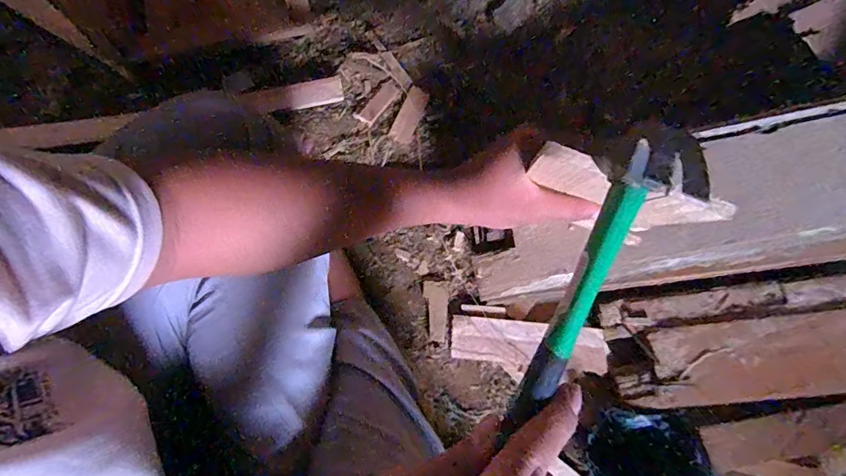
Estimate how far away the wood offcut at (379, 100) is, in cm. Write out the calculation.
Endpoints: (397, 83), (362, 123)
Physical size ≈ 8.2 cm
Size in the image = √((397 - 362)² + (123 - 83)²) = 53 px
Focal length ≈ 440 px
Distance = focal length · physical size / size in the image = 440 · 8.2 / 53 = 68.1 cm
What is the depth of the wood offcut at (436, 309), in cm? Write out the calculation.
Endpoints: (434, 281), (442, 345)
Physical size ≈ 8.8 cm
Size in the image = √((442 - 434)² + (345 - 281)²) = 64 px
Distance = focal length · physical size / size in the image = 440 · 8.8 / 64 = 60.5 cm
